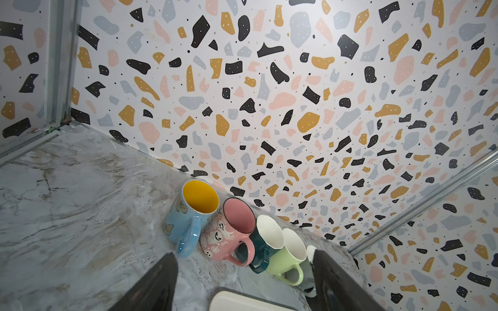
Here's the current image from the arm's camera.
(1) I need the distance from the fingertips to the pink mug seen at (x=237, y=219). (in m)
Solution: 0.332 meters
